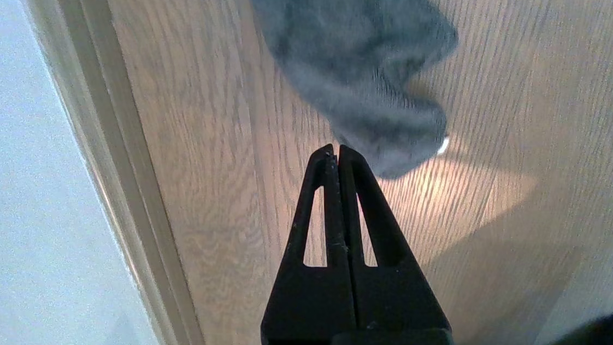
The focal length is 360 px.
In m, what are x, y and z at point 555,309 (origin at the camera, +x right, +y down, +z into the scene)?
(0.330, 0.181, 0.468)

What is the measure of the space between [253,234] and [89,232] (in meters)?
0.175

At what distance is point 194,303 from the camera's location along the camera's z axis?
507 mm

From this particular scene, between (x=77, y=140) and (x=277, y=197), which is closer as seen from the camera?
(x=77, y=140)

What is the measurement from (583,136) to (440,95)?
14.8 cm

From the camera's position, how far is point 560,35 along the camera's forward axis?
0.959 feet

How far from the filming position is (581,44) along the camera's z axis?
0.969 feet

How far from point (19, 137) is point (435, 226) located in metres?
0.392

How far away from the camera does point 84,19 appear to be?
10.81 inches

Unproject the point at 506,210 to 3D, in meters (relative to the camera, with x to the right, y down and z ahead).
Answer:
(0.220, 0.043, 0.393)

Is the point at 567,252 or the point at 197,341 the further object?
the point at 197,341

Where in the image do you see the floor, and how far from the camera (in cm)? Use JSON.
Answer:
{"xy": [201, 139], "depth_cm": 36.2}

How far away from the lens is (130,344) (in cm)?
38.9

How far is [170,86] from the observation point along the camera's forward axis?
334 mm

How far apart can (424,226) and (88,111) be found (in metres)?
0.355

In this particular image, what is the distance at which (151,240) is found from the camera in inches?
15.43

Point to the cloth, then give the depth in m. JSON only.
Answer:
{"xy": [354, 56], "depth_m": 0.286}

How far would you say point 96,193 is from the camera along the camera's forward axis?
316 mm

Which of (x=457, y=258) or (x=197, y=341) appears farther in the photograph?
(x=197, y=341)
